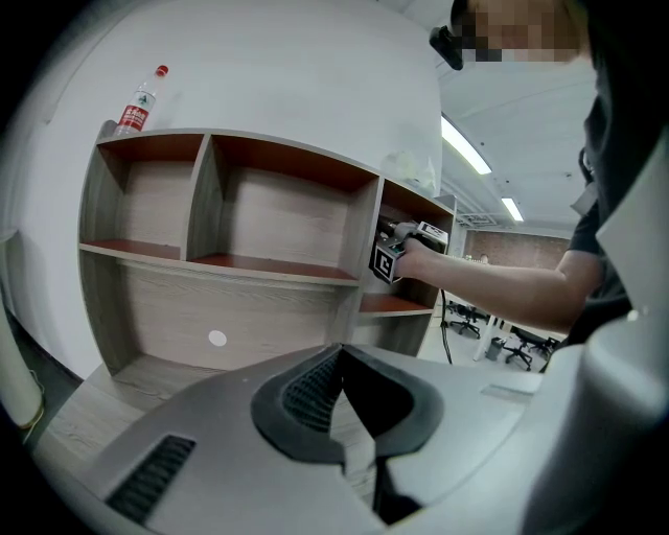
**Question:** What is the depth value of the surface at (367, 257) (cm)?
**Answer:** 29.5 cm

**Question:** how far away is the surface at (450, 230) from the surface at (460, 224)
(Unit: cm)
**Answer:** 532.7 cm

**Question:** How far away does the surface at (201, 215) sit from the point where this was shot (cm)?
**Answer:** 21.7 cm

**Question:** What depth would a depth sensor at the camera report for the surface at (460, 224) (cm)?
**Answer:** 413.4 cm

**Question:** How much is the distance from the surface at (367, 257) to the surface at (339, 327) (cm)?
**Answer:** 18.0 cm

